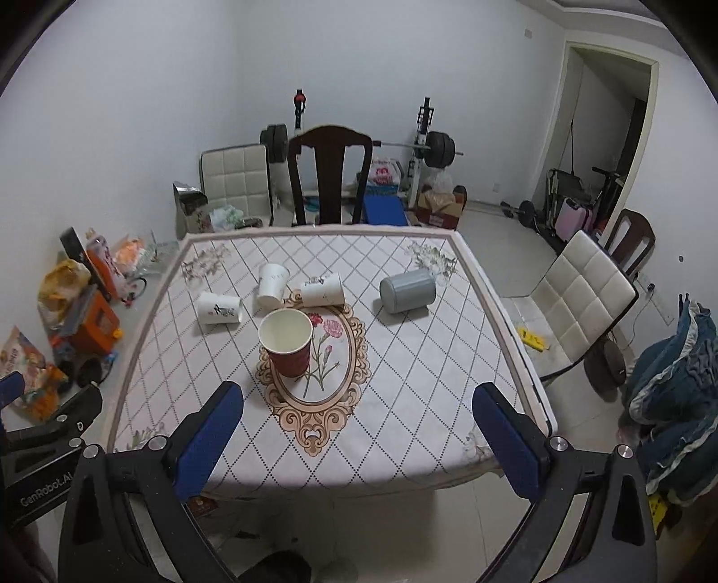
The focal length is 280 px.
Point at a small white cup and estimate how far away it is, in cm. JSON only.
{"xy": [273, 276], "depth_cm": 59.1}
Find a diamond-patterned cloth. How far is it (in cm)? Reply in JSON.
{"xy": [412, 432], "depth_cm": 43.6}
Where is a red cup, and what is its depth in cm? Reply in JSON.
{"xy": [285, 331], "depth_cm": 44.3}
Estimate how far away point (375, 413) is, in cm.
45.8
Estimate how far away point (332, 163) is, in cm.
127.0
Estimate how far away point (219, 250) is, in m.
0.747
